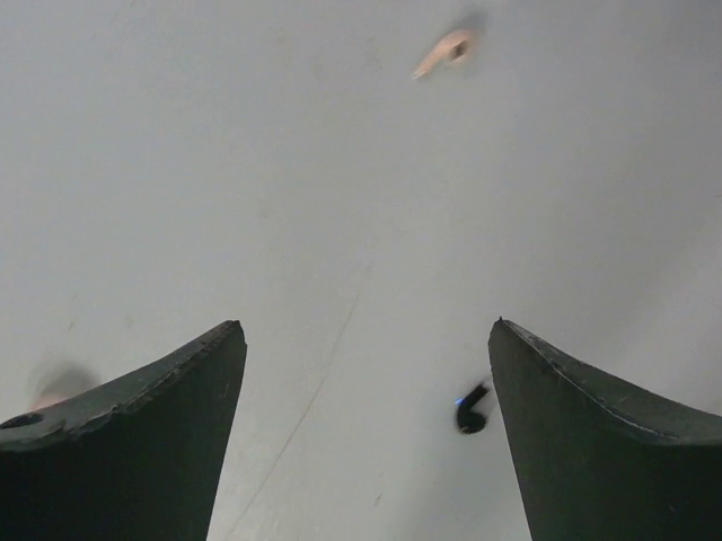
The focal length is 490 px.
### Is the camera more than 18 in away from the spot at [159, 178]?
no

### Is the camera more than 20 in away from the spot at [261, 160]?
no

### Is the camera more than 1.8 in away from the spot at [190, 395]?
yes

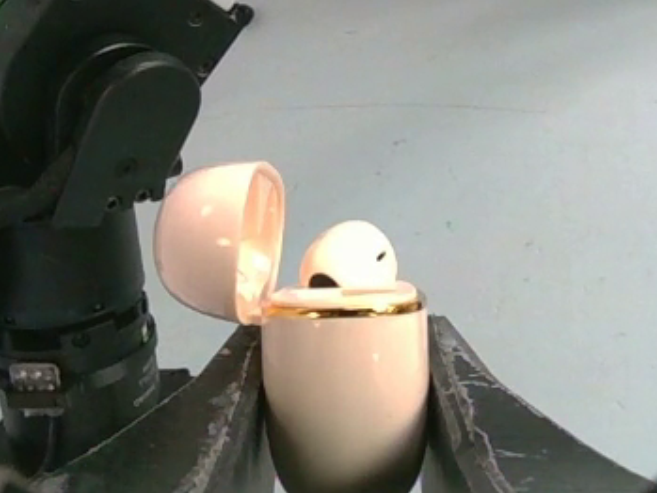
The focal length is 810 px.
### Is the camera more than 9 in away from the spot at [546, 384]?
yes

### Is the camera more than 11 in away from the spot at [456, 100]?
yes

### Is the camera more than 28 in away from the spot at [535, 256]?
no

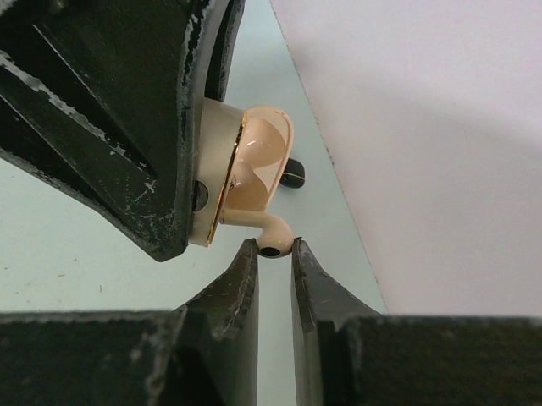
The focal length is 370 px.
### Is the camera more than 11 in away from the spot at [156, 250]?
no

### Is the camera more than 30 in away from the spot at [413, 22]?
no

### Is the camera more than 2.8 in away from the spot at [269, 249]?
yes

